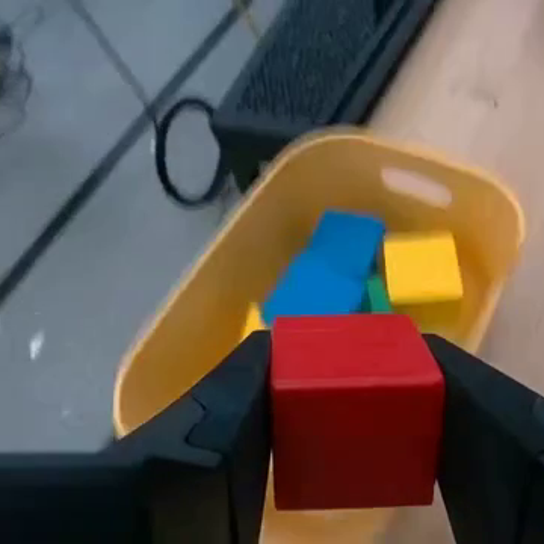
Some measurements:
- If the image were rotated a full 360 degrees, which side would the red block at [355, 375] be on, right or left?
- Right
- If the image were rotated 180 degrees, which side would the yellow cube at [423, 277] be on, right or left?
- Left
